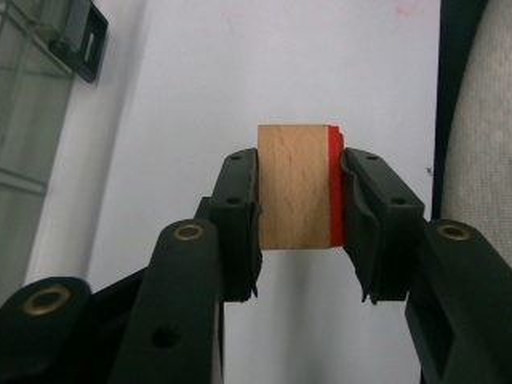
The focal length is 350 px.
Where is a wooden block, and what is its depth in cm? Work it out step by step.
Pixel: (298, 148)
Opposite edges: (300, 125), (300, 248)
Apparent size = 248 - 125 = 123 px
True size: about 3.2 cm
Distance from the camera = focal length * true size / apparent size = 350 * 3.2 / 123 = 9.1 cm
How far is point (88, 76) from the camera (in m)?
0.135
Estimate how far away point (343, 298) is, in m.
0.133
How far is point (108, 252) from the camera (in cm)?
13.2
